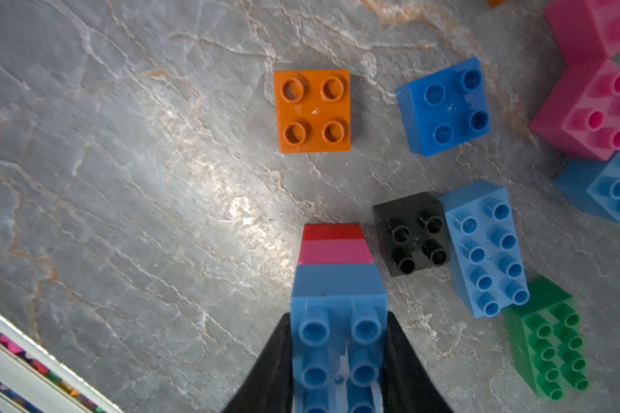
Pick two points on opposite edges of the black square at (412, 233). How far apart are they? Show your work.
Physical size ≈ 3.2 cm
Opposite edges: (380, 242), (446, 224)
Apparent size = √((446 - 380)² + (242 - 224)²) = 68 px
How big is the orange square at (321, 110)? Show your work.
Physical size ≈ 3.1 cm
Opposite edges: (276, 112), (350, 110)
Apparent size = √((350 - 276)² + (112 - 110)²) = 74 px
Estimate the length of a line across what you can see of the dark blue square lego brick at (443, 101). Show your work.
Physical size ≈ 3.1 cm
Opposite edges: (433, 73), (459, 144)
Apparent size = √((459 - 433)² + (144 - 73)²) = 76 px
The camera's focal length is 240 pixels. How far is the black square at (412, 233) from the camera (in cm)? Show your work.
Distance = focal length × physical size / apparent size = 240 × 3.2 / 68 = 11.3 cm
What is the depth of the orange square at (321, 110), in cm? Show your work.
Distance = focal length × physical size / apparent size = 240 × 3.1 / 74 = 10.1 cm
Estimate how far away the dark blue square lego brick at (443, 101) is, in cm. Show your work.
Distance = focal length × physical size / apparent size = 240 × 3.1 / 76 = 9.8 cm
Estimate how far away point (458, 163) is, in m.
0.13
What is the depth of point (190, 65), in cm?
11.2
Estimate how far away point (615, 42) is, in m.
0.10
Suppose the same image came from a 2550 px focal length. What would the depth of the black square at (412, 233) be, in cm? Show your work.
Distance = focal length × physical size / apparent size = 2550 × 3.2 / 68 = 120.0 cm
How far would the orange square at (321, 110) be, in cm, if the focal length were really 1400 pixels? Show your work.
Distance = focal length × physical size / apparent size = 1400 × 3.1 / 74 = 58.6 cm
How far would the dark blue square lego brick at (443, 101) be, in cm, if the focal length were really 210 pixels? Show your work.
Distance = focal length × physical size / apparent size = 210 × 3.1 / 76 = 8.6 cm
